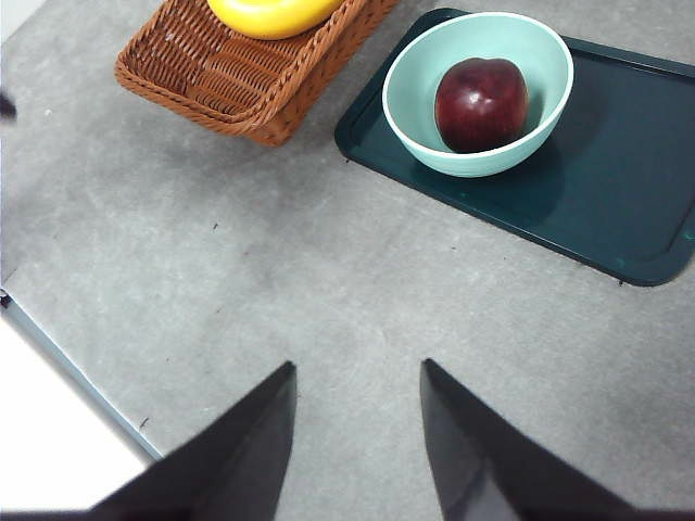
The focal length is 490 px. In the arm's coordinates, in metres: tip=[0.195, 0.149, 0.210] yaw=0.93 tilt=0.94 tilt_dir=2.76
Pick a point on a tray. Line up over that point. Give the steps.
Tray: at (604, 194)
Spot straight below the gripper: (464, 469)
Gap right in the image ~ 0.106 m
Gap up in the image ~ 0.162 m
Image right, in the arm's axes = (cos(yaw), sin(yaw)) = (cos(0.93), sin(0.93)) = (0.598, 0.802)
Image up, in the arm's axes = (-sin(yaw), cos(yaw)) = (-0.802, 0.598)
Move = gap right * image right + gap up * image up = 0.106 * (0.598, 0.802) + 0.162 * (-0.802, 0.598) = (-0.067, 0.182) m
Goal = tip + move = (0.195, 0.149) + (-0.067, 0.182) = (0.128, 0.331) m
Distance to move = sqrt((-0.067)**2 + 0.182**2) = 0.194 m
Lined up before the move (within 0.02 m)? 0.194 >= 0.02, so no
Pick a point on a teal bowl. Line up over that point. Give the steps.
Teal bowl: at (513, 37)
Spot straight below the gripper: (464, 469)
Gap right in the image ~ 0.067 m
Gap up in the image ~ 0.266 m
Image right, in the arm's axes = (cos(yaw), sin(yaw)) = (cos(0.93), sin(0.93)) = (0.598, 0.802)
Image up, in the arm's axes = (-sin(yaw), cos(yaw)) = (-0.802, 0.598)
Move = gap right * image right + gap up * image up = 0.067 * (0.598, 0.802) + 0.266 * (-0.802, 0.598) = (-0.173, 0.213) m
Goal = tip + move = (0.195, 0.149) + (-0.173, 0.213) = (0.022, 0.362) m
Distance to move = sqrt((-0.173)**2 + 0.213**2) = 0.274 m
Lined up before the move (within 0.02 m)? 0.274 >= 0.02, so no
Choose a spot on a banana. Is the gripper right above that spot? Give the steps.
Banana: at (256, 18)
Spot straight below the gripper: (464, 469)
Gap right in the image ~ -0.134 m
Gap up in the image ~ 0.360 m
Image right, in the arm's axes = (cos(yaw), sin(yaw)) = (cos(0.93), sin(0.93)) = (0.598, 0.802)
Image up, in the arm's axes = (-sin(yaw), cos(yaw)) = (-0.802, 0.598)
Move = gap right * image right + gap up * image up = -0.134 * (0.598, 0.802) + 0.360 * (-0.802, 0.598) = (-0.369, 0.108) m
Goal = tip + move = (0.195, 0.149) + (-0.369, 0.108) = (-0.174, 0.257) m
Distance to move = sqrt((-0.369)**2 + 0.108**2) = 0.384 m
Lined up (within 0.02 m)? 0.384 >= 0.02, so no
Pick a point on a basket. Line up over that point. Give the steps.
Basket: at (235, 84)
Spot straight below the gripper: (464, 469)
Gap right in the image ~ -0.175 m
Gap up in the image ~ 0.335 m
Image right, in the arm's axes = (cos(yaw), sin(yaw)) = (cos(0.93), sin(0.93)) = (0.598, 0.802)
Image up, in the arm's axes = (-sin(yaw), cos(yaw)) = (-0.802, 0.598)
Move = gap right * image right + gap up * image up = -0.175 * (0.598, 0.802) + 0.335 * (-0.802, 0.598) = (-0.373, 0.060) m
Goal = tip + move = (0.195, 0.149) + (-0.373, 0.060) = (-0.178, 0.209) m
Distance to move = sqrt((-0.373)**2 + 0.060**2) = 0.378 m
Lined up before the move (within 0.02 m)? 0.378 >= 0.02, so no
